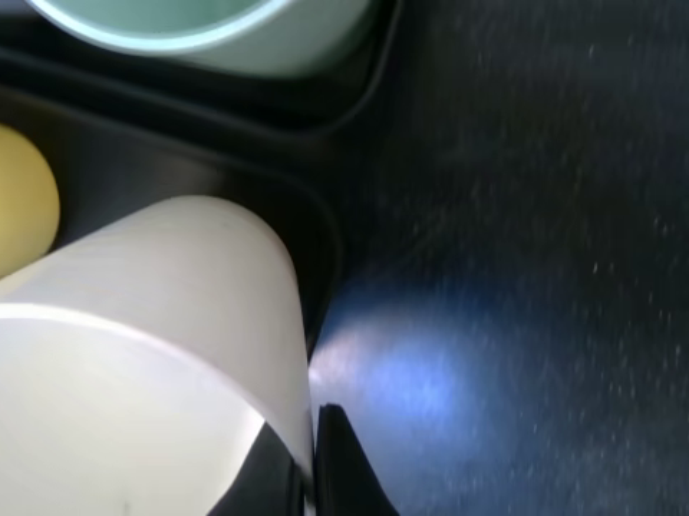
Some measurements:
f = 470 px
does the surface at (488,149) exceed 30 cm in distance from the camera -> No.
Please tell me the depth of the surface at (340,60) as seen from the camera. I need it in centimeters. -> Around 14.7 cm.
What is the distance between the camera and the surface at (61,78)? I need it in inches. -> The surface at (61,78) sits about 6.3 in away.
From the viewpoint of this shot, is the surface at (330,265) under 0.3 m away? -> Yes.
